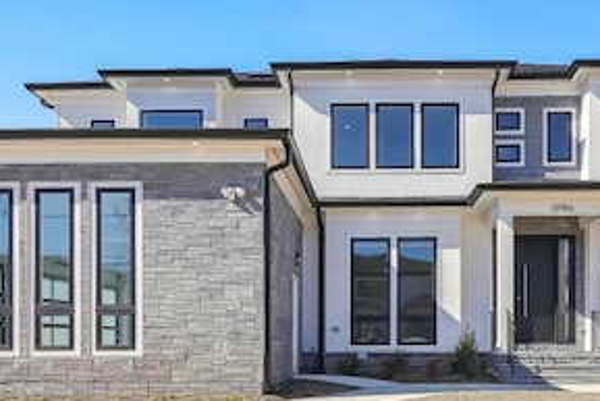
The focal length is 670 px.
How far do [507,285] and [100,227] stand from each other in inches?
324

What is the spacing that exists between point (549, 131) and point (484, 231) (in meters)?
3.24

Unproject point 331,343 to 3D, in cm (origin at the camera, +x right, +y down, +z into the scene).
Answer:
(75, 332, 1512)

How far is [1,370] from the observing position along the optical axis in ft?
35.3

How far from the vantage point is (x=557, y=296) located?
51.1ft

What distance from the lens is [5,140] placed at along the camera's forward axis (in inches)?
436

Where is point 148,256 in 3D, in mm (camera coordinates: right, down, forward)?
(-2353, 911, 10716)

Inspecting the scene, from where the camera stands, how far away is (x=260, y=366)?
1024cm

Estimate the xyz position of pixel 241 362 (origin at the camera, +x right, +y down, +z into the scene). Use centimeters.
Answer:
(-89, 253, 1028)

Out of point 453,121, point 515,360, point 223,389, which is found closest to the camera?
point 223,389

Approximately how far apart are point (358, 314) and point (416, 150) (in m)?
4.21

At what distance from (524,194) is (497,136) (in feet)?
10.2

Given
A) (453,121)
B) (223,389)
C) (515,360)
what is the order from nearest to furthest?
1. (223,389)
2. (515,360)
3. (453,121)

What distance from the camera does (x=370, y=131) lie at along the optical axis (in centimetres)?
1627

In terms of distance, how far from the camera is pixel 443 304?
1501cm

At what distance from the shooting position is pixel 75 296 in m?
10.8

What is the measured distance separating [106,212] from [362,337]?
6.82 meters

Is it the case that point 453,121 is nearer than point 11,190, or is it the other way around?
point 11,190

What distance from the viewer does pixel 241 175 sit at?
35.2 feet

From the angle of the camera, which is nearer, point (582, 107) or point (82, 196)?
point (82, 196)

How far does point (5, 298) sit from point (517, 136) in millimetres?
11954

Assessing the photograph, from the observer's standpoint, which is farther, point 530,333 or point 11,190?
point 530,333

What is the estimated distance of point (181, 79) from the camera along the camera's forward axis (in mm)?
17452
